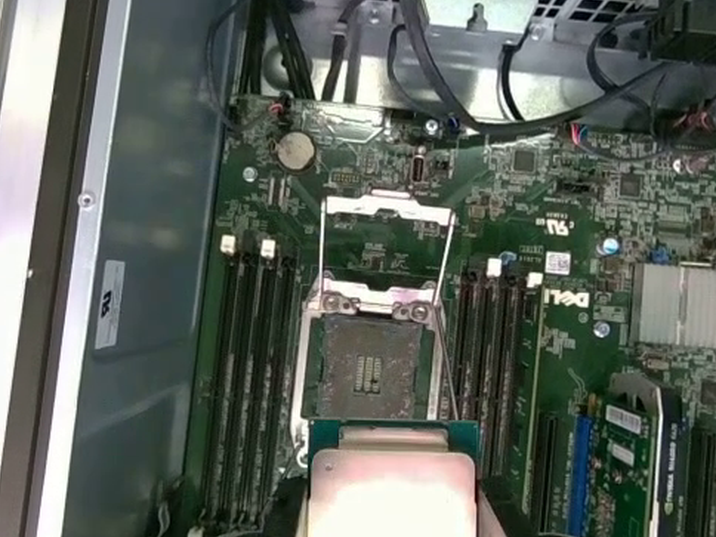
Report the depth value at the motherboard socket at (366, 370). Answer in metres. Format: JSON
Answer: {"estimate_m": 0.308}
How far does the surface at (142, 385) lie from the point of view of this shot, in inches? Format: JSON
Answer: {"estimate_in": 9.5}
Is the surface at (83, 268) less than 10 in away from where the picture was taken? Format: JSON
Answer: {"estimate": true}
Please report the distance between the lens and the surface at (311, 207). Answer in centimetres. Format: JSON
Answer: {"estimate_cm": 31.5}
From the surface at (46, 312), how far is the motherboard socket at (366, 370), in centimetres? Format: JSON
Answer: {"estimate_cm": 17.6}
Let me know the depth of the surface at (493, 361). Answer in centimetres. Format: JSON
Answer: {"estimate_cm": 30.7}
